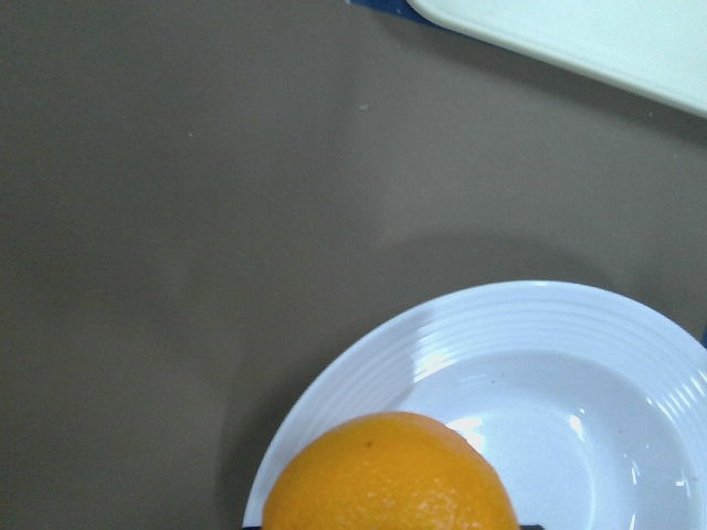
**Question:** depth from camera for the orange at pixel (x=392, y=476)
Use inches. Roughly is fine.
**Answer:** 5

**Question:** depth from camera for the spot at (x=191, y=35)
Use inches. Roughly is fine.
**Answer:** 8

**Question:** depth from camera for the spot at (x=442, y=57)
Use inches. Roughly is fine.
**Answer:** 8

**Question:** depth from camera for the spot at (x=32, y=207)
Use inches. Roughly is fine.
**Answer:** 8

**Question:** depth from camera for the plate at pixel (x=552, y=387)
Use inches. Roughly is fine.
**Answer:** 8

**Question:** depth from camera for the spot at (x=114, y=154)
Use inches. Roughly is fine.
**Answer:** 8

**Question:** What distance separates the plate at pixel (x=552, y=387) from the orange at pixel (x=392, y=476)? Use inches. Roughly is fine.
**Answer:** 4

